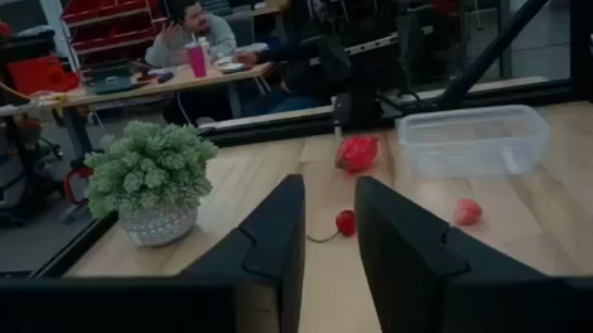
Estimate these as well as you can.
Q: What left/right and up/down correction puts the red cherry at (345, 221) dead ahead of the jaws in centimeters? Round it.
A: 4 to the right, then 19 down
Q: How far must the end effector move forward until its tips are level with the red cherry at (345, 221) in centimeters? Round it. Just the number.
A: 28
